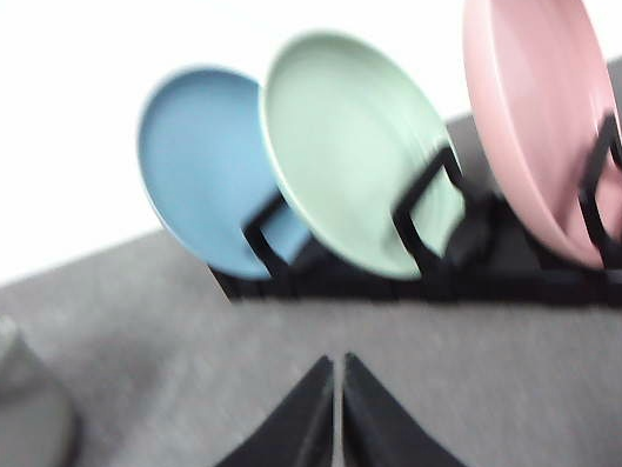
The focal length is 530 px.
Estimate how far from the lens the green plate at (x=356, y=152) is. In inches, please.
Close to 17.1in.
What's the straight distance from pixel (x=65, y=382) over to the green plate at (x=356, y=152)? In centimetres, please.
They're about 36.3cm apart.
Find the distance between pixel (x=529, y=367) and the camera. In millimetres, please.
Roughly 296mm from the viewpoint.
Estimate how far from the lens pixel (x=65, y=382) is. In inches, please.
The camera is 20.9in from pixel (x=65, y=382).
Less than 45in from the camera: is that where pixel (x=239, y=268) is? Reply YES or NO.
YES
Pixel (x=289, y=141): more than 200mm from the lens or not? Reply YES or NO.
YES
